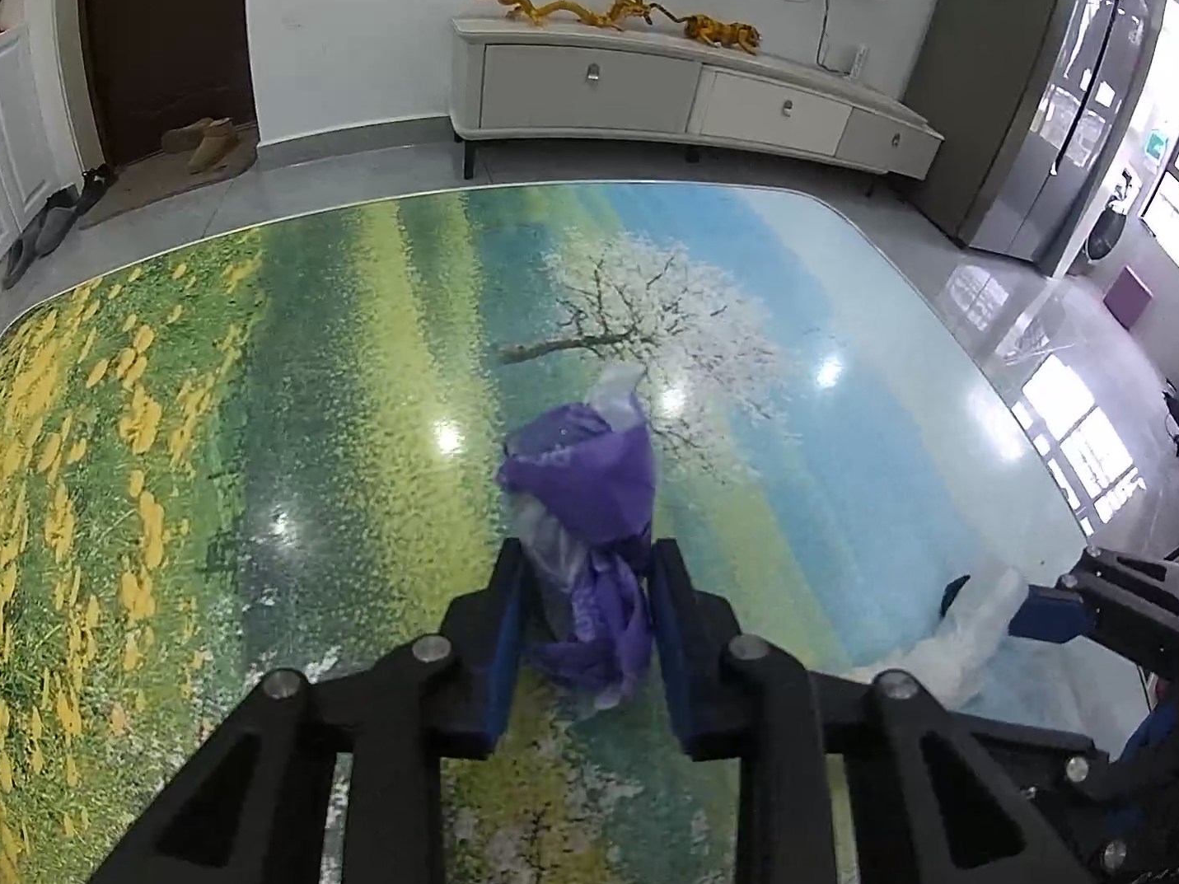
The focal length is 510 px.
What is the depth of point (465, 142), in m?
1.134
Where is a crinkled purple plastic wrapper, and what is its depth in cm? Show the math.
Pixel: (577, 474)
Opposite edges: (524, 548), (650, 531)
Apparent size = √((650 - 524)² + (548 - 531)²) = 127 px
Real size ≈ 2.8 cm
Depth = focal length × real size / apparent size = 510 × 2.8 / 127 = 11.2 cm
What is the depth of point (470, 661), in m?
0.078
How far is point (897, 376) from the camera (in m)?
0.205
